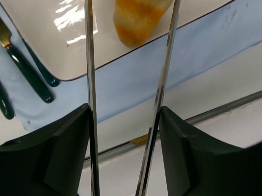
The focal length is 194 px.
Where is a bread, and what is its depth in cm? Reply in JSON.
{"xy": [142, 4], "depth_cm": 18.7}
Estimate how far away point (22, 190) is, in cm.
6.3
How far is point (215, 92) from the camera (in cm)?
29.5
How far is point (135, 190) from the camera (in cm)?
34.1
